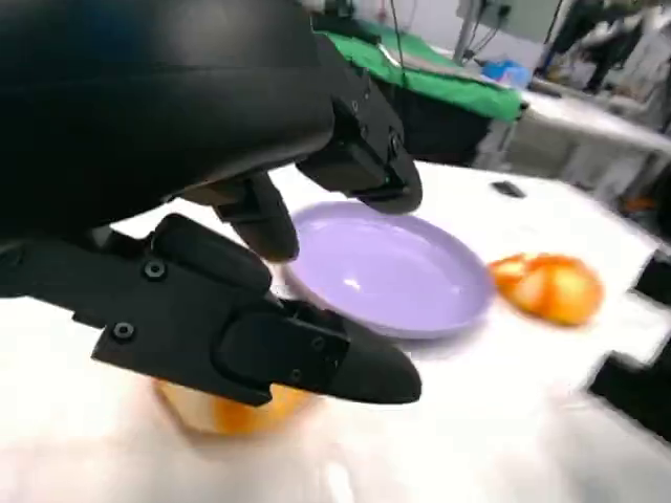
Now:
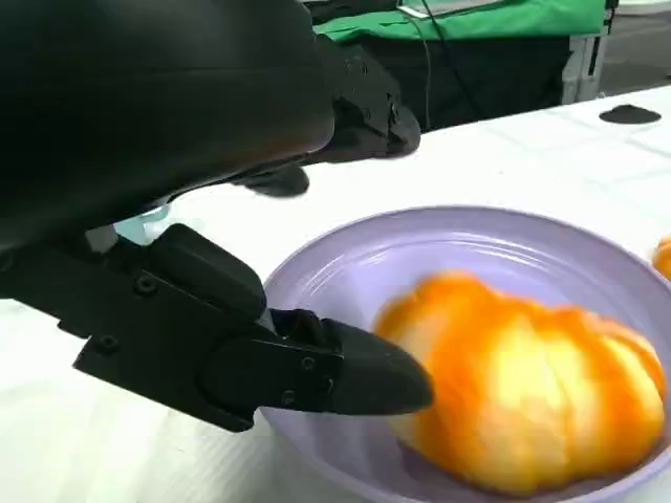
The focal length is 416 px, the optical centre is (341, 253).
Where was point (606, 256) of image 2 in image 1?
[468, 257]
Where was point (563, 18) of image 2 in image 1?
[492, 106]
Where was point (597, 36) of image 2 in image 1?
[508, 126]
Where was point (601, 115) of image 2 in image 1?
[492, 183]
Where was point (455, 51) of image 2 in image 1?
[412, 100]
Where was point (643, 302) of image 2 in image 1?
[477, 281]
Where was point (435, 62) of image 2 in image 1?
[395, 102]
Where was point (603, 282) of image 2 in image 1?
[462, 269]
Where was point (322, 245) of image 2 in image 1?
[317, 209]
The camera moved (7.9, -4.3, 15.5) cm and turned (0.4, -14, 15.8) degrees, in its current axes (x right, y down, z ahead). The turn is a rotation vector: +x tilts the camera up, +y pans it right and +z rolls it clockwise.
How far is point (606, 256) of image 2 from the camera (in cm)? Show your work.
In image 1: (468, 257)
Lens distortion: small
Without the rotation = (468, 257) rotated by (-0.4, 14, -15.8) degrees = (585, 207)
Parallax in y = 207 - 256 = -49 px
Pixels from centre = 207 - 253 = -46 px
Depth = (focal length · move down - pixels from centre · move ahead) / parallax = (416 · (-4.3) - (-46) · 15.5) / (-49) = (-1788.8 - (-713)) / (-49) = -1075.8 / (-49) = 22.0 cm
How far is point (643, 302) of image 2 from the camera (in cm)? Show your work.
In image 1: (477, 281)
Lens distortion: small
Without the rotation = (477, 281) rotated by (-0.4, 14, -15.8) degrees = (604, 230)
Parallax in y = 230 - 302 = -72 px
Pixels from centre = 230 - 253 = -23 px
Depth = (focal length · move down - pixels from centre · move ahead) / parallax = (416 · (-4.3) - (-23) · 15.5) / (-72) = (-1788.8 - (-356.5)) / (-72) = -1432.3 / (-72) = 19.9 cm
